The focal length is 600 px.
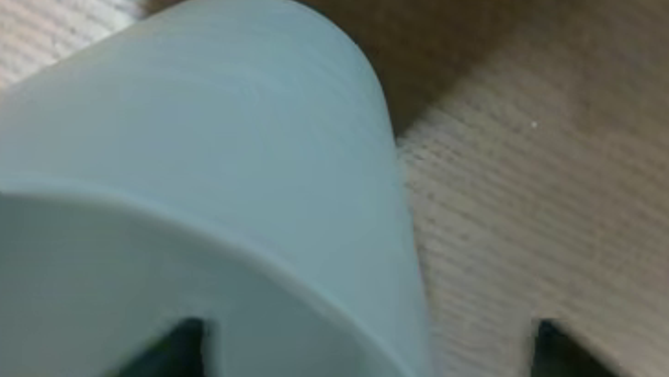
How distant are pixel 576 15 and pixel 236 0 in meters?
0.067

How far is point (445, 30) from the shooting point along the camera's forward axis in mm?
118

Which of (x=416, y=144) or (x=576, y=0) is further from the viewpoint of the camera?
(x=416, y=144)

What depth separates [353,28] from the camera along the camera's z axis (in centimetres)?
12.0

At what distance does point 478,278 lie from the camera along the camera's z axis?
0.506ft

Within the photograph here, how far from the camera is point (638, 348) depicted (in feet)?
0.532

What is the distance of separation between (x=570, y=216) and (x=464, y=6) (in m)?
0.058

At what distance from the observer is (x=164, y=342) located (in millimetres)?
85

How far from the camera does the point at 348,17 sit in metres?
0.119

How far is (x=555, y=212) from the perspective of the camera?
0.140m

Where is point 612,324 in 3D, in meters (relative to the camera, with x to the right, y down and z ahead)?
(0.074, 0.036, 0.158)

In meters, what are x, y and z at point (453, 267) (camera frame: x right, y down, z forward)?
(0.030, 0.020, 0.153)

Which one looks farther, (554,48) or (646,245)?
(646,245)

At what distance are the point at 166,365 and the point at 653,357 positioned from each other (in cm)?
13.9

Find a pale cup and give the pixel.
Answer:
(190, 157)

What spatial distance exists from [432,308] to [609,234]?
0.049 m

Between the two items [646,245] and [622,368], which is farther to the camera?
[622,368]

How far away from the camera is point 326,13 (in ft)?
0.390
